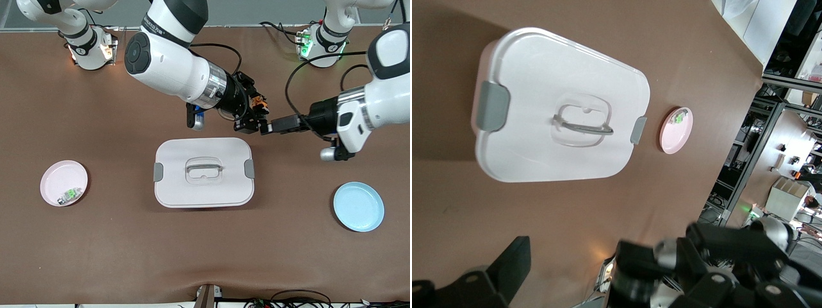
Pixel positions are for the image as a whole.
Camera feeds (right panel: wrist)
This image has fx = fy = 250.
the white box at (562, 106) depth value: 41 centimeters.
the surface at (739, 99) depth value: 125 centimeters.
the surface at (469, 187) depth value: 51 centimeters.
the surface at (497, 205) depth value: 57 centimeters.
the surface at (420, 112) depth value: 41 centimeters.
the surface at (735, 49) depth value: 103 centimeters.
